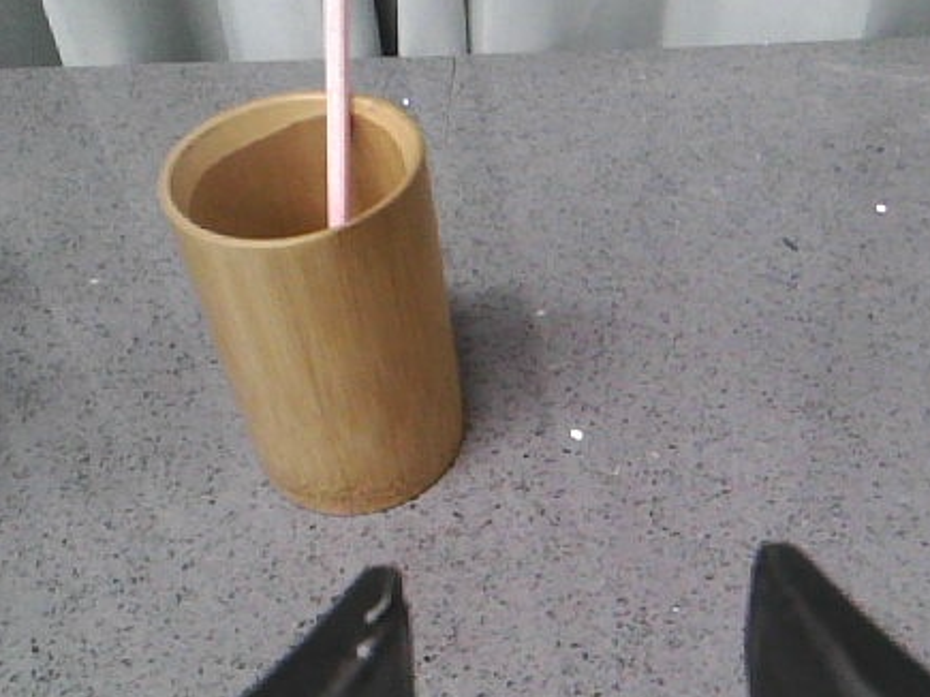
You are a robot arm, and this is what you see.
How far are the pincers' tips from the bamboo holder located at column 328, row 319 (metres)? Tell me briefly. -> About 0.213 m.
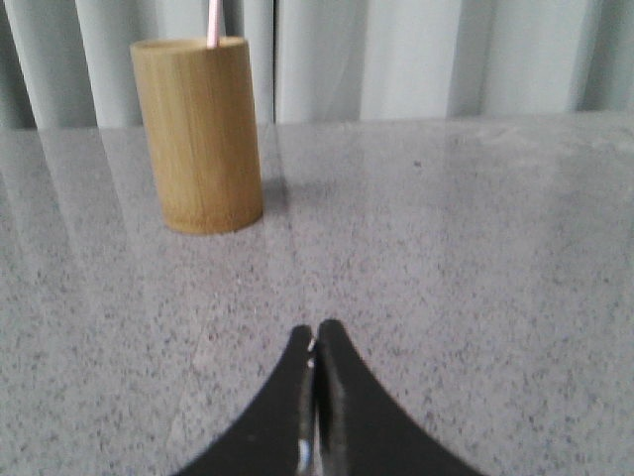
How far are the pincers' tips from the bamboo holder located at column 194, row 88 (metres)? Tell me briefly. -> About 0.244 m.
